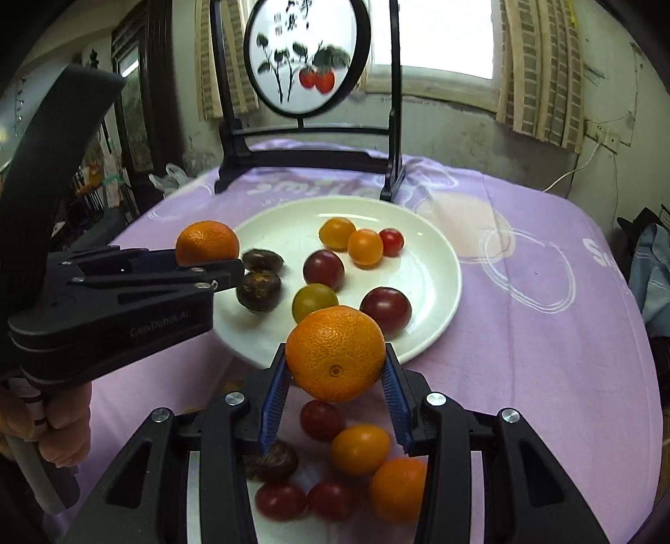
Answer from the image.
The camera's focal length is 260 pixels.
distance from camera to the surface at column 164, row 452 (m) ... 0.05
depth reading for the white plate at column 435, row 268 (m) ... 0.25
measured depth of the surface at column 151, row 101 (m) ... 0.85
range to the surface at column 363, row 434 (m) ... 0.14
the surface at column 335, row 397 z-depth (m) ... 0.10
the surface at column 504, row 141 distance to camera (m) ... 0.71
